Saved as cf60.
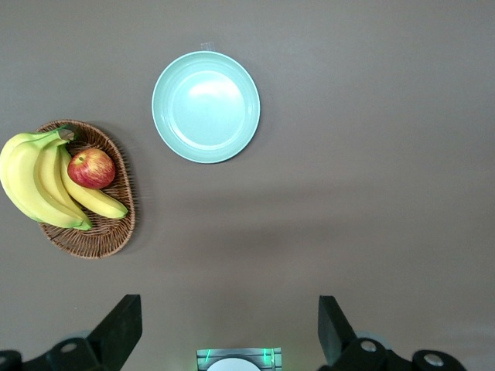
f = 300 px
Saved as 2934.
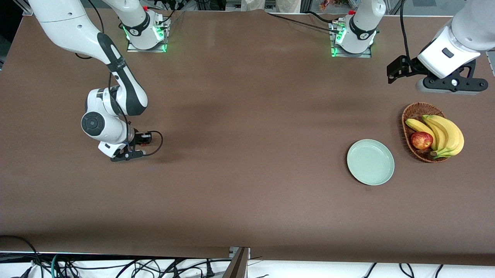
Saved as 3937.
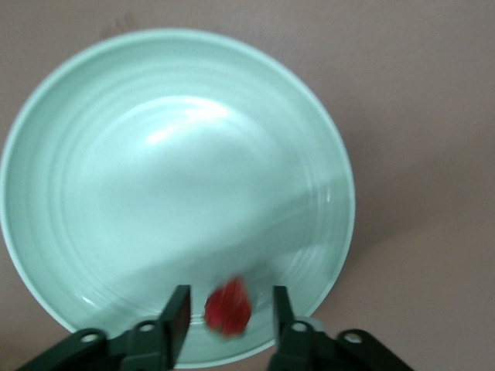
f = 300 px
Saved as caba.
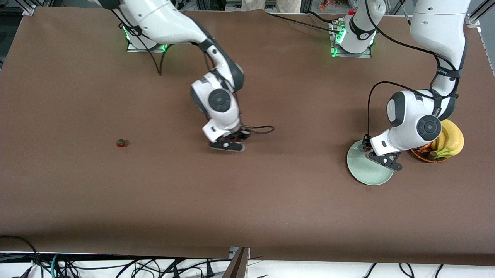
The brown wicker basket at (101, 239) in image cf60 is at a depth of 61.8 centimetres.
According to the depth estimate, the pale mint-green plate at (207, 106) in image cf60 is 55.9 centimetres from the camera.
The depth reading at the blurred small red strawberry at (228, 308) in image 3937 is 17.7 centimetres.
